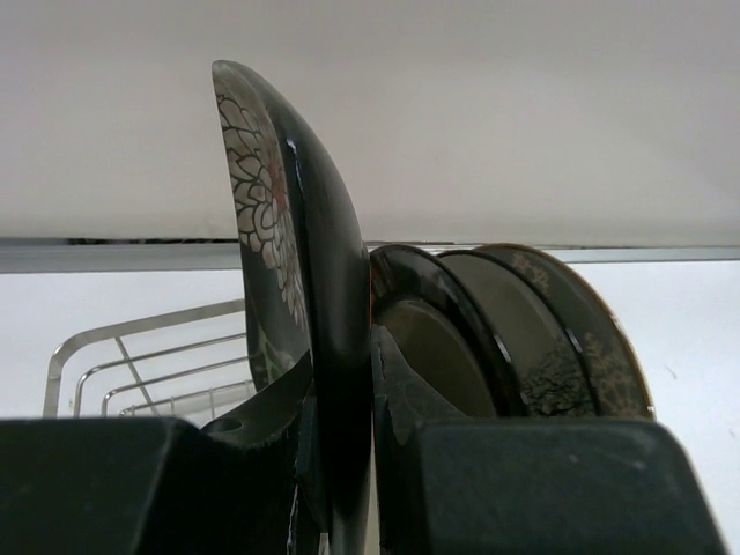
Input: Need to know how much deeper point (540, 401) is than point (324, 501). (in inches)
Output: 3.5 inches
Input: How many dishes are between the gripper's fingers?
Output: There is one dish between the gripper's fingers.
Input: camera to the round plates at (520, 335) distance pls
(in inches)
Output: 8.0 inches
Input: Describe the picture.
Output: Two dark gripper fingers hold a dark dish with a flower pattern upright, with more dark patterned plates and a metal wire rack behind it on a white surface.
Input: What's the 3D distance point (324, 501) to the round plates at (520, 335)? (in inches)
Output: 5.2 inches
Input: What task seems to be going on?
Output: The gripper seems to be grasping a dark dish to put it in or take it out of a rack.
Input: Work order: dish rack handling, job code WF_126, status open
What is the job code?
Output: The job code is WF_126.
